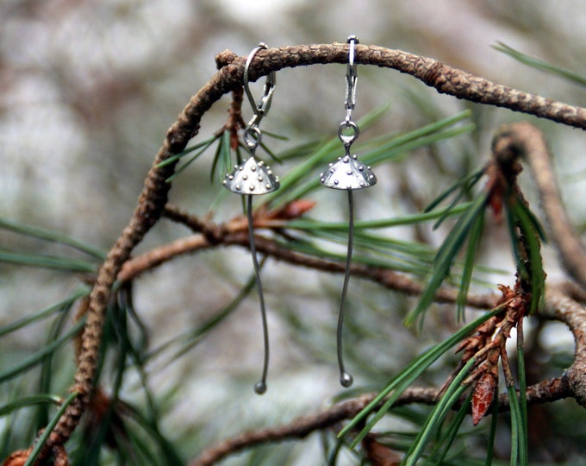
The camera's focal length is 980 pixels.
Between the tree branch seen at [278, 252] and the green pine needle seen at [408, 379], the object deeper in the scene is the tree branch.
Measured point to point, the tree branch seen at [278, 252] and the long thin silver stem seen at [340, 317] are 2.9 centimetres apart.
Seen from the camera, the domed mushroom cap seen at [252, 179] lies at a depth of 16.8 centimetres.
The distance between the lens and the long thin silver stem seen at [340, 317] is 18.2 centimetres.
